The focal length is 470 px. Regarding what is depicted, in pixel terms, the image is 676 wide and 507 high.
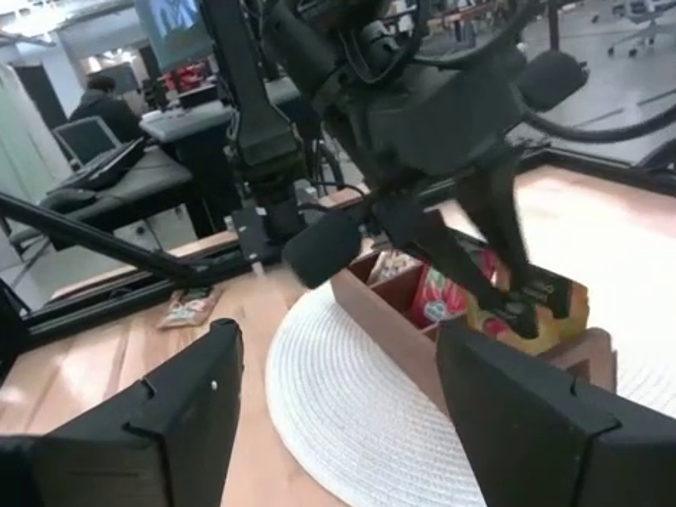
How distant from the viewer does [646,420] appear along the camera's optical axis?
65 mm

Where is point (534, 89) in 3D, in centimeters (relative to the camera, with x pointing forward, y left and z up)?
(25.1, -10.2, 8.5)

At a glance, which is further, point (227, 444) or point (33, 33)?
point (33, 33)

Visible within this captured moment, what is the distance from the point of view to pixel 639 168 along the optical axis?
20.71 inches

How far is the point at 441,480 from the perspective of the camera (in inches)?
10.50

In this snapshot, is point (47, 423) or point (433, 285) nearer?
point (433, 285)

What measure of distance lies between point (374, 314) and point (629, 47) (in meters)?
5.128

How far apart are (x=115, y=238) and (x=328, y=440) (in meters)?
0.369

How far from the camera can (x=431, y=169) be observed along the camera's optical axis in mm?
221

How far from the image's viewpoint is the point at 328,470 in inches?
11.33

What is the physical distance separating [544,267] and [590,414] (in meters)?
0.399

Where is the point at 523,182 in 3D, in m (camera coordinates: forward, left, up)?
(0.618, -0.236, 0.091)

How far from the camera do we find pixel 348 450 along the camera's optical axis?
298 millimetres

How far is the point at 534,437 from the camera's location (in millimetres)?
72

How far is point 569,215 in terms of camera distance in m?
0.511

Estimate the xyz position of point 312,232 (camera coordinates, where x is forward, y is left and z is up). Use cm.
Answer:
(23.7, 1.3, 1.1)

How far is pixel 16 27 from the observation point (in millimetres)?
3477

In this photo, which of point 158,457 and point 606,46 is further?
point 606,46

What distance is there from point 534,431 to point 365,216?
0.618ft

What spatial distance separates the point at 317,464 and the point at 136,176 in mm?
876

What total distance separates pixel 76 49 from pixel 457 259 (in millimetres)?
4314

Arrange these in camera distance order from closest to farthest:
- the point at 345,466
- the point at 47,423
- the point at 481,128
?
the point at 481,128 < the point at 345,466 < the point at 47,423

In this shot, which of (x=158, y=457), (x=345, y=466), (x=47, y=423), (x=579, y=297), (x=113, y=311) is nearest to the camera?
(x=158, y=457)
